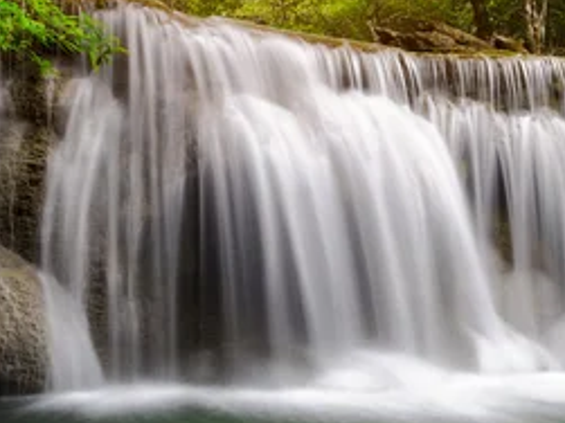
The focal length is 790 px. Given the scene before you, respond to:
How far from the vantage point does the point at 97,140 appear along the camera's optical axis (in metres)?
6.86

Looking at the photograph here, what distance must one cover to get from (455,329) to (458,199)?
1.46 m

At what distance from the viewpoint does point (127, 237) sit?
6785 mm

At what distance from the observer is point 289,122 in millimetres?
7627

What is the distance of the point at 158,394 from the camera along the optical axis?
602 centimetres

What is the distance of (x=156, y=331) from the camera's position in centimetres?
666

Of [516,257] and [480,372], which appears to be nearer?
[480,372]

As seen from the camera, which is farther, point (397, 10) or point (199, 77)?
point (397, 10)

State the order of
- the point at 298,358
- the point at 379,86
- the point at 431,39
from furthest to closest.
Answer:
the point at 431,39
the point at 379,86
the point at 298,358

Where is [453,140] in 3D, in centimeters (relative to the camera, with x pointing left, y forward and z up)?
(-188, 855, 78)

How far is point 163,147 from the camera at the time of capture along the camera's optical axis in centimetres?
705

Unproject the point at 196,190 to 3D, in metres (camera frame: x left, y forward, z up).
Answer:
(0.71, 7.05, 0.17)

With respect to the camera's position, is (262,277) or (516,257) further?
(516,257)

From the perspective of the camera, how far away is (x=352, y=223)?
7569mm

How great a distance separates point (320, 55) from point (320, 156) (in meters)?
1.24

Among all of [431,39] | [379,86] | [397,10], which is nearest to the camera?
[379,86]

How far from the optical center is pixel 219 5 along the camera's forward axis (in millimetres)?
20280

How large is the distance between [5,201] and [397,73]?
418cm

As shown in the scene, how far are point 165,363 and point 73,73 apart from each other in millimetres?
2509

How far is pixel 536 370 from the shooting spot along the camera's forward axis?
7.43 metres

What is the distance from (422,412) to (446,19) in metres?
11.5

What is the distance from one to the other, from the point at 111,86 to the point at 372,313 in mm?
3014

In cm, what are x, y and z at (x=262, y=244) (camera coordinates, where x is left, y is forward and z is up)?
(16, 707, -29)
